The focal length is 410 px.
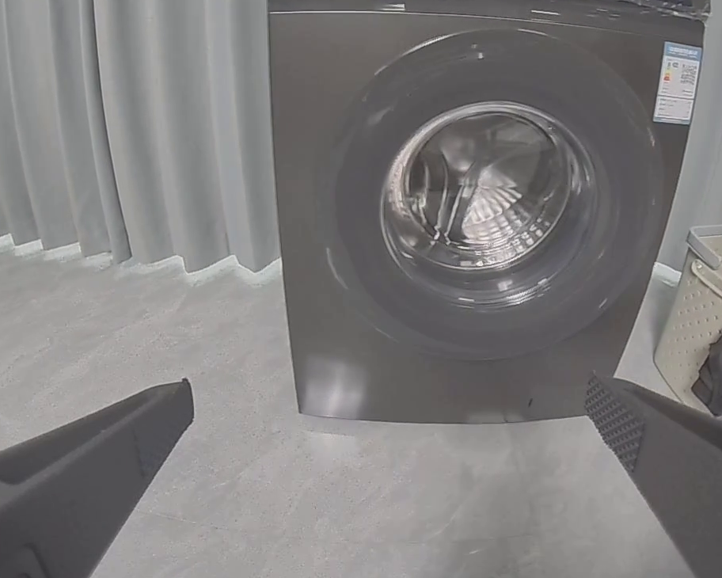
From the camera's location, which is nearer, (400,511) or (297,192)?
(297,192)

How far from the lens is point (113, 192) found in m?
1.089

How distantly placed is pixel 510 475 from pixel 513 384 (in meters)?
0.165

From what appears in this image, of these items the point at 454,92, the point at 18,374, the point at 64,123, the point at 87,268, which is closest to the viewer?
the point at 454,92

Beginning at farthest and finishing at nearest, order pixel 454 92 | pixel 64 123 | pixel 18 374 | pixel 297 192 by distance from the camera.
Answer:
pixel 64 123 → pixel 18 374 → pixel 297 192 → pixel 454 92

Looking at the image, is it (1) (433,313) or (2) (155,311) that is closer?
(1) (433,313)

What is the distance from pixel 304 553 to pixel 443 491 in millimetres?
245

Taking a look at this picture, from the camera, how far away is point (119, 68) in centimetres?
89.8

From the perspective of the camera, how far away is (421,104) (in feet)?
1.443

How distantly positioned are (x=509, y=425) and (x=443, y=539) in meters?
0.267

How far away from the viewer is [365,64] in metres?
0.439

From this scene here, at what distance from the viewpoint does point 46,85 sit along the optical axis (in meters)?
0.941

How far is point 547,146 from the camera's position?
494 mm

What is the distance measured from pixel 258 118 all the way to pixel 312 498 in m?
0.872

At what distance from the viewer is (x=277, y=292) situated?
117.0 cm

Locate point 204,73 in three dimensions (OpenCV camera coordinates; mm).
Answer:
(-428, -553, 954)

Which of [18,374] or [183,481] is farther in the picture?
[18,374]

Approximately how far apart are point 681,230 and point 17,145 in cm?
218.3

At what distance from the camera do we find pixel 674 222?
1105 mm

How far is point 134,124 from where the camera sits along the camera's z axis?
1001 millimetres

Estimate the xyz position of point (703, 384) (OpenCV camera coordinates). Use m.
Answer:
(0.649, 0.224, 0.664)

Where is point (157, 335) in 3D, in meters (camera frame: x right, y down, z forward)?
(-0.504, 0.133, 0.999)

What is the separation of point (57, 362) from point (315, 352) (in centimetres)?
67.8
